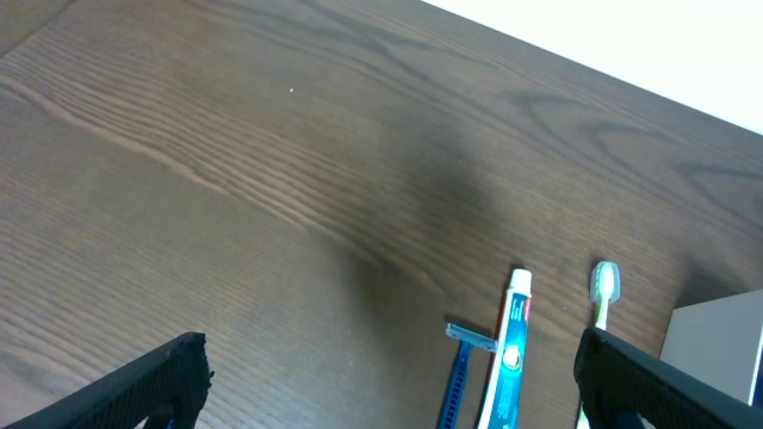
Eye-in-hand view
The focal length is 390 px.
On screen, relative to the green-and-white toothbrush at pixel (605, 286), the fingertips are lower.
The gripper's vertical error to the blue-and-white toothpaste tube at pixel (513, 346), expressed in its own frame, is 0.163 meters down.
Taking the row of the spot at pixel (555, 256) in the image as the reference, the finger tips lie below it.
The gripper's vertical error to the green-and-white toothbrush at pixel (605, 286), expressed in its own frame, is 0.136 meters down.
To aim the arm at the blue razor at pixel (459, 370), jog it 0.062 meters to the right and 0.180 meters down.
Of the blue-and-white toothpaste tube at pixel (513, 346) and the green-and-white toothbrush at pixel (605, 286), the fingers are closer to the blue-and-white toothpaste tube.
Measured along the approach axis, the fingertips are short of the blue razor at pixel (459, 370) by 0.157 meters.
